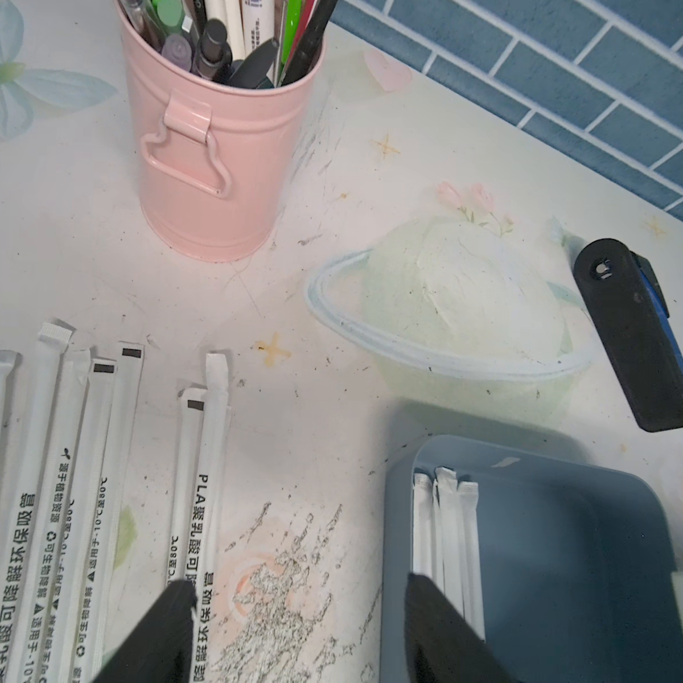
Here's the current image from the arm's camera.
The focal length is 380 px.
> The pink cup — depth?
The pink cup sits about 172 mm away.
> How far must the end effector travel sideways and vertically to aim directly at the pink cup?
The move is 36 mm to the left and 96 mm up.
